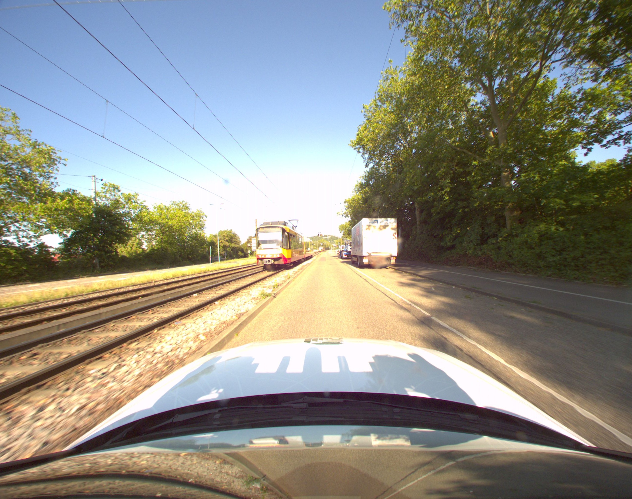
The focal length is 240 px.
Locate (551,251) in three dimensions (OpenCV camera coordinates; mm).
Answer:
(9341, 139, 9574)

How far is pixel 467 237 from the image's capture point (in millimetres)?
14972

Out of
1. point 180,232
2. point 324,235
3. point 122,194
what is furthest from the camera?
point 324,235

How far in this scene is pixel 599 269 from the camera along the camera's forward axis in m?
7.84

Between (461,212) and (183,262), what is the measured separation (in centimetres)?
5138

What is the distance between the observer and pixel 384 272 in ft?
50.4

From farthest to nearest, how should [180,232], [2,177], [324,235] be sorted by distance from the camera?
[324,235]
[180,232]
[2,177]

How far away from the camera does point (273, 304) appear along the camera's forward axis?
670 cm

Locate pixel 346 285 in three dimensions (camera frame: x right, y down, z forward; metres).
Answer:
(1.11, 1.56, 10.00)

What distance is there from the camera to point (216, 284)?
34.2 feet

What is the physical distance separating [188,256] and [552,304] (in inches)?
2334

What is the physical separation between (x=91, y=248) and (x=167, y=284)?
25.5 metres

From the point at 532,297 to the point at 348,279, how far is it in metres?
6.95

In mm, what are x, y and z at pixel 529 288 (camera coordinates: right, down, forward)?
(6802, 1305, 7691)

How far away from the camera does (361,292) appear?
27.0 ft

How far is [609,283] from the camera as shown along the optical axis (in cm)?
745

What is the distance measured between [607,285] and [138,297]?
49.6 ft

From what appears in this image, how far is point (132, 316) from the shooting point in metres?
5.80

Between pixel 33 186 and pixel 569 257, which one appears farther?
pixel 33 186

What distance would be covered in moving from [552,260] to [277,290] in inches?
423

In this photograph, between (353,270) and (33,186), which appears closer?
(353,270)

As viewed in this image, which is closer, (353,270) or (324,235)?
(353,270)

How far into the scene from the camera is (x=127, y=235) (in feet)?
104
